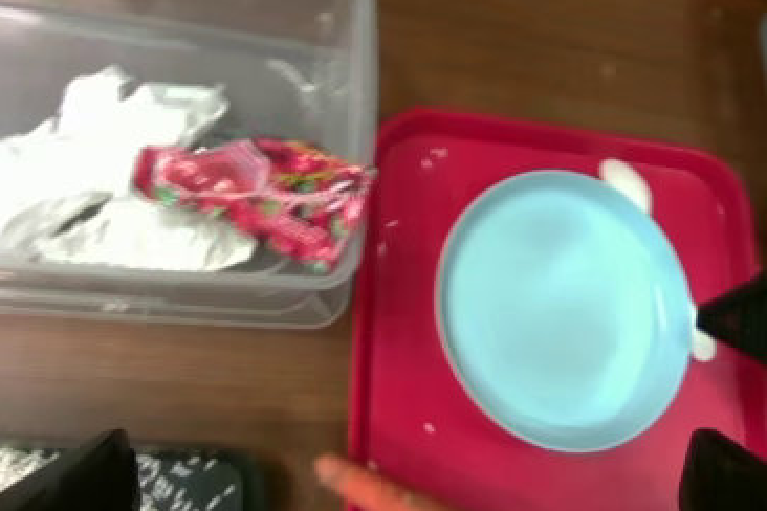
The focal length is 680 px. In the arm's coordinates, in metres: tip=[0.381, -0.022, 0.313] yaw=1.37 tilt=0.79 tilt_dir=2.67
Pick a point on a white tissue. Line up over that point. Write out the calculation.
White tissue: at (59, 181)
Where the gripper would land: (269, 436)
Offset right in the picture ≈ -0.120 m
Offset up in the picture ≈ 0.130 m
Picture right, in the arm's axes = (cos(yaw), sin(yaw)) = (cos(1.37), sin(1.37)) = (0.199, 0.980)
Picture up, in the arm's axes = (-sin(yaw), cos(yaw)) = (-0.980, 0.199)
Move = offset right × picture right + offset up × picture up = -0.120 × (0.199, 0.980) + 0.130 × (-0.980, 0.199) = (-0.151, -0.092) m
Target = tip + move = (0.381, -0.022) + (-0.151, -0.092) = (0.230, -0.114) m
Length of the move = √((-0.151)² + (-0.092)²) = 0.177 m
Lined up before moving (within 0.02 m)? 0.177 ≥ 0.02, so no
